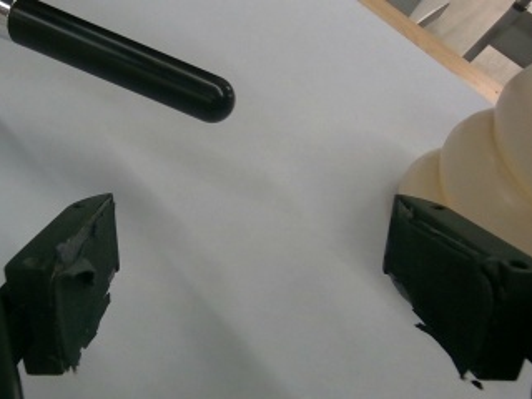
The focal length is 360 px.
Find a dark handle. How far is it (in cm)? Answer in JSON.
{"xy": [45, 29], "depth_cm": 11.8}
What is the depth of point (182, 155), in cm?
19.5
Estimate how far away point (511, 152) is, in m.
0.147
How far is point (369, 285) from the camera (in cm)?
18.3
